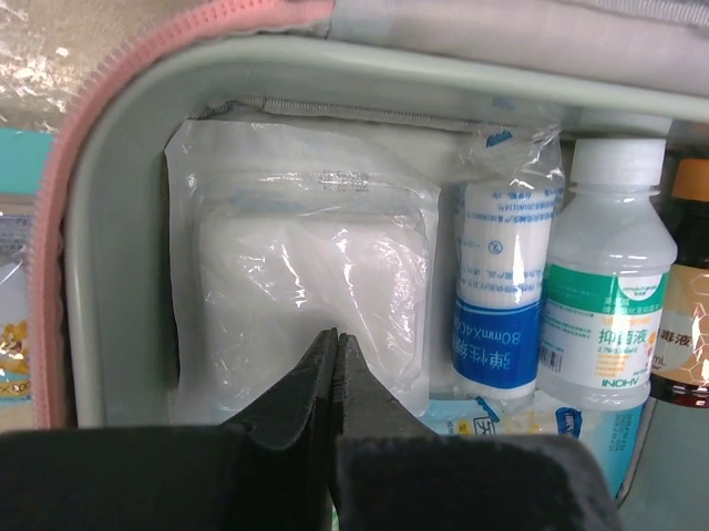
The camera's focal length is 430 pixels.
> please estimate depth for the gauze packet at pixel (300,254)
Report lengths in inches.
5.5
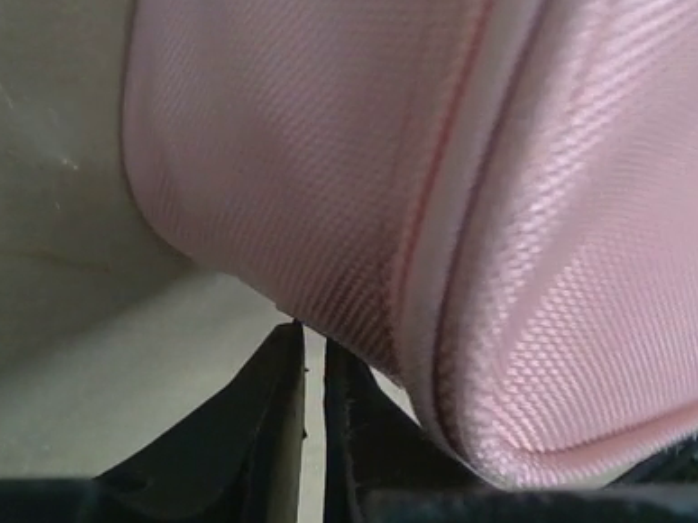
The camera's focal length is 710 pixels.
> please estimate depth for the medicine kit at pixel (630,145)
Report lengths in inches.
3.2
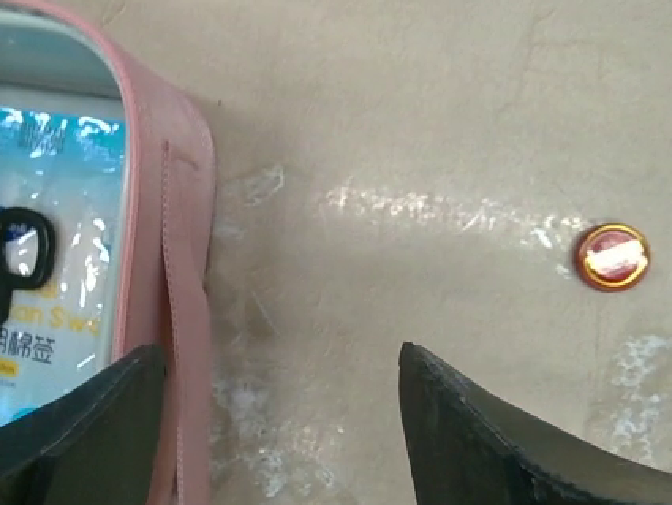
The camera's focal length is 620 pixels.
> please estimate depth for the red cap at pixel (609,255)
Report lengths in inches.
9.6
